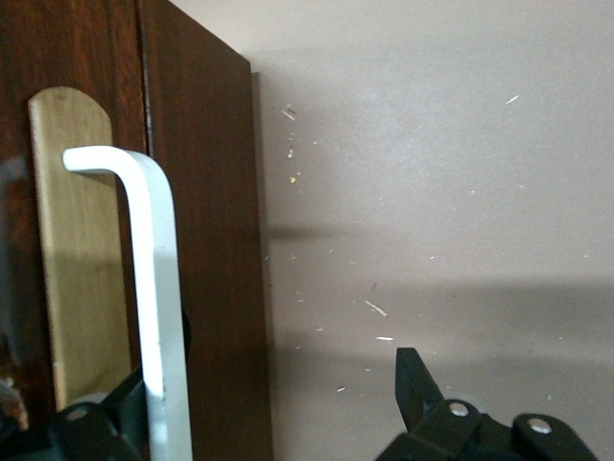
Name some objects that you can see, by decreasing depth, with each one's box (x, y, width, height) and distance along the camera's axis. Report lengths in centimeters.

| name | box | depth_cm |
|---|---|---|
| dark wooden cabinet | [0, 0, 272, 460] | 17.6 |
| light wooden board | [29, 87, 101, 323] | 12.7 |
| white metal handle | [63, 146, 129, 315] | 11.5 |

